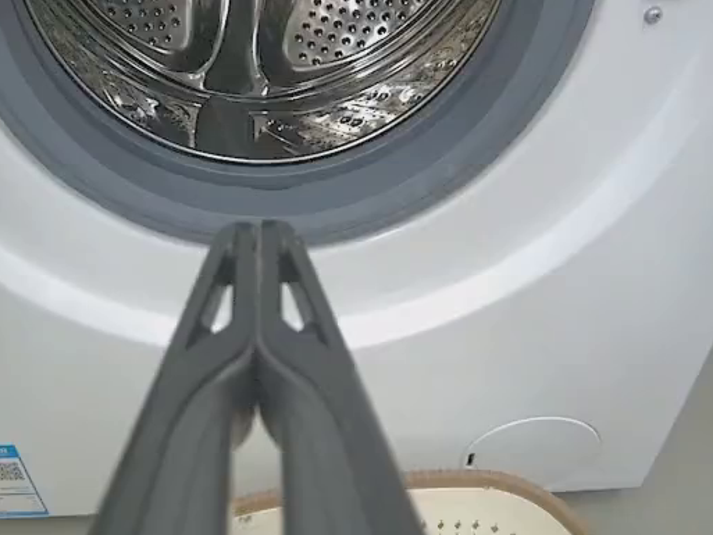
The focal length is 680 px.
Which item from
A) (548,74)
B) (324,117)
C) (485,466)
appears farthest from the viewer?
(485,466)

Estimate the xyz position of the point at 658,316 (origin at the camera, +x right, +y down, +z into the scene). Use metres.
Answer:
(0.204, 0.032, 0.499)

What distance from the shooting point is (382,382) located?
1.683 feet

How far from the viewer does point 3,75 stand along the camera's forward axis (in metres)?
0.345

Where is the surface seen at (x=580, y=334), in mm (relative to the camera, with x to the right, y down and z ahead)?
(153, 46, 504)

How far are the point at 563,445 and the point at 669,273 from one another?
19.0cm

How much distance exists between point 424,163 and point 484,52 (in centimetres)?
7.7

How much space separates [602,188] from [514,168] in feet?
0.186

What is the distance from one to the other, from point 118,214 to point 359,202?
153mm

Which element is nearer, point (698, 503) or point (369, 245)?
point (369, 245)

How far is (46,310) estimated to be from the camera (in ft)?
1.424

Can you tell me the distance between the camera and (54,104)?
0.377 meters

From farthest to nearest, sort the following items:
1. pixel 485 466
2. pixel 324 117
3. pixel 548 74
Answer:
pixel 485 466
pixel 324 117
pixel 548 74

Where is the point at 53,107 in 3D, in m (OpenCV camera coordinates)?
(-0.179, -0.093, 0.375)

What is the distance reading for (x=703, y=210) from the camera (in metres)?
0.439

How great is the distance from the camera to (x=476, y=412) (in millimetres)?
549

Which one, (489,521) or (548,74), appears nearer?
(548,74)

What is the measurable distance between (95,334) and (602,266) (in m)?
0.339

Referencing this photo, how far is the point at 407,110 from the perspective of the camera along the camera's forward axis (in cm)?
45.9

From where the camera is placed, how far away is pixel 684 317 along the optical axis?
50.4cm

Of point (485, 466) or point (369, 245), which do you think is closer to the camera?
point (369, 245)

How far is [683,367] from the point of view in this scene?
544 millimetres

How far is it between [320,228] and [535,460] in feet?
0.994
